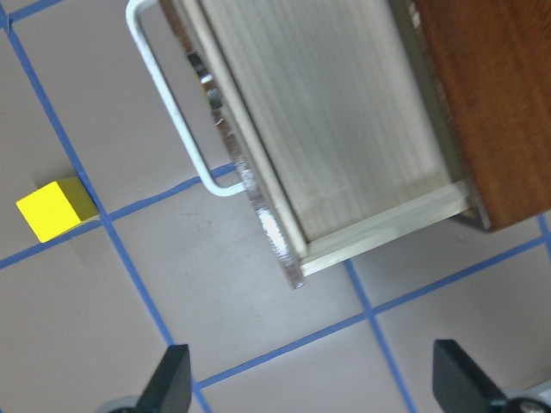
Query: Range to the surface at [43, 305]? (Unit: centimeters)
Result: 47.2 centimeters
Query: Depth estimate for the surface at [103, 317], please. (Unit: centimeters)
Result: 47.8 centimeters
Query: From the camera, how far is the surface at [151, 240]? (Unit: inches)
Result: 18.3 inches
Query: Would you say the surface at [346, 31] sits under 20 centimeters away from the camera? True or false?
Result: false
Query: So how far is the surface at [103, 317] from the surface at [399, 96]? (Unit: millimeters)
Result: 414 millimeters
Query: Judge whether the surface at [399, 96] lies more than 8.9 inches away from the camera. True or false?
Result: true
